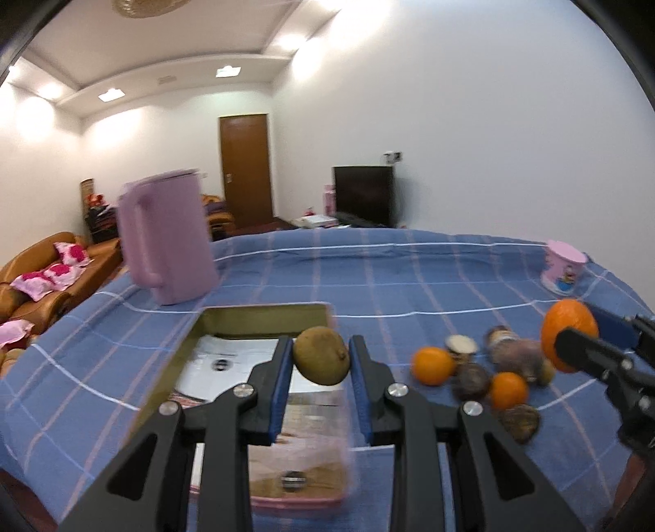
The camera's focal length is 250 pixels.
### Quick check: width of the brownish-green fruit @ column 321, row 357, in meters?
0.024 meters

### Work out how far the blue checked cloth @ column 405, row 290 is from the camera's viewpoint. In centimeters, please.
37.5 centimeters

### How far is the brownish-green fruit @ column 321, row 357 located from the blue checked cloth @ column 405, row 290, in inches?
12.0 inches

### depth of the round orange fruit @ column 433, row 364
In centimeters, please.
19.7 centimeters

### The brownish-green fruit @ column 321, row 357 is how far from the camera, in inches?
4.0 inches

